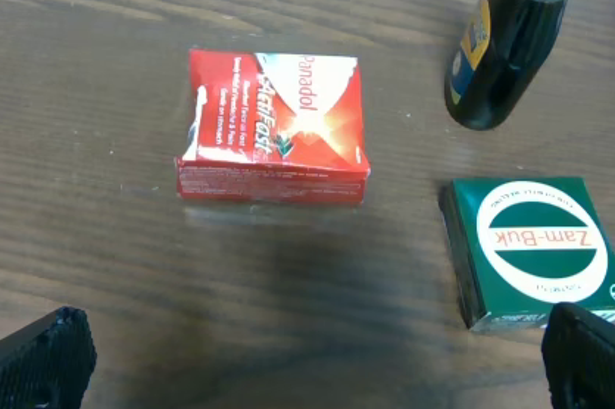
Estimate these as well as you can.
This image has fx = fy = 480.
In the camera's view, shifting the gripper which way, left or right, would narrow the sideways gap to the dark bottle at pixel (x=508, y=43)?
Right.
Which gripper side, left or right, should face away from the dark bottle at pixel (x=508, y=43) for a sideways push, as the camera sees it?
Left.
